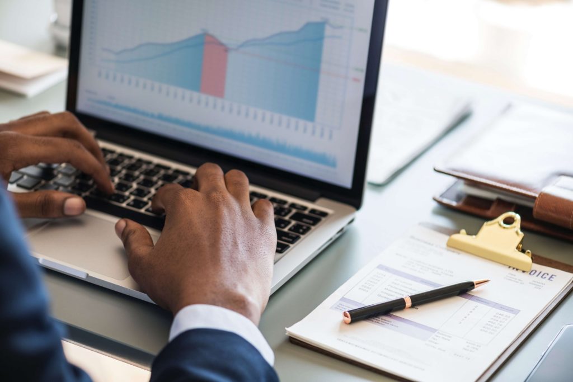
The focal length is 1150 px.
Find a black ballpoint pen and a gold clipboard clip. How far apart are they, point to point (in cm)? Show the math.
Black ballpoint pen: at (411, 301), depth ≈ 94.4 cm
Gold clipboard clip: at (496, 242), depth ≈ 103.2 cm
Gap across the image ≈ 9.7 cm
Depth gap = 103.2 − 94.4 = 8.8 cm
Straight-line distance = √(gap across the image² + depth gap²) = √(9.7² + 8.8²) = 13.1 cm
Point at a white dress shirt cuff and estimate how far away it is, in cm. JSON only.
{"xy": [220, 324], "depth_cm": 84.1}
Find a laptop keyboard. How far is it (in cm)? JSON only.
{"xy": [144, 189], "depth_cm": 109.3}
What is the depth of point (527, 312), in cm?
95.0
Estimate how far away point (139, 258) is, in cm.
93.8
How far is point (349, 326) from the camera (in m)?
0.922
